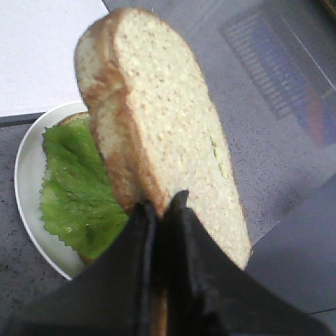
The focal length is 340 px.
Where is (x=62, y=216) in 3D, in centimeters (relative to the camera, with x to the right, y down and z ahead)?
(-7.6, 3.5, 25.1)

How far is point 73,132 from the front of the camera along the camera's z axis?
0.273 metres

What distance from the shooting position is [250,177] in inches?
18.20

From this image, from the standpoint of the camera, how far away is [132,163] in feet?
0.382

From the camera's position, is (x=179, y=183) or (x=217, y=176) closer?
(x=179, y=183)

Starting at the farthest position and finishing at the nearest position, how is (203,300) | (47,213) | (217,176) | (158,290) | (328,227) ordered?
(328,227), (47,213), (217,176), (158,290), (203,300)

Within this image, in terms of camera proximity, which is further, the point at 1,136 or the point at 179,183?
the point at 1,136

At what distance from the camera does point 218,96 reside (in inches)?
20.18

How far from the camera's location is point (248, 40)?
2.283 ft

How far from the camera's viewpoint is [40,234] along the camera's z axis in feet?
0.793

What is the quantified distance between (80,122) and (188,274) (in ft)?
0.736

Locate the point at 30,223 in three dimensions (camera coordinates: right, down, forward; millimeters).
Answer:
(-95, 38, 239)

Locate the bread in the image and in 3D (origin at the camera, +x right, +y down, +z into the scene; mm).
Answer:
[167,126], at (0, -16, 131)

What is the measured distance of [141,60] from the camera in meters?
0.125

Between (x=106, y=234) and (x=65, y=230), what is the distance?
2.9cm

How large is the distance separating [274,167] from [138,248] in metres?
0.455

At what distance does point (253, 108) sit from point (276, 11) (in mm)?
503

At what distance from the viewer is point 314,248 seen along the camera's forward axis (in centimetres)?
103.2
